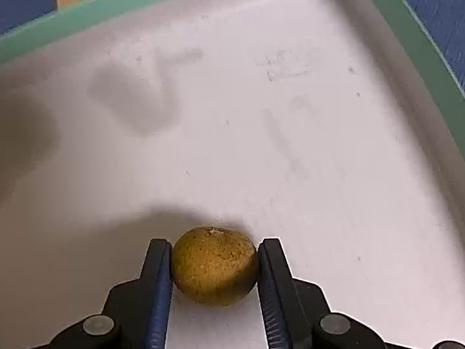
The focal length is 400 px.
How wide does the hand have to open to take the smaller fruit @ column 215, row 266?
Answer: The estimated width of the smaller fruit @ column 215, row 266 is 0.025 m.
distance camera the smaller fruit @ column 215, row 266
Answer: The estimated depth of the smaller fruit @ column 215, row 266 from the camera is 0.108 m.
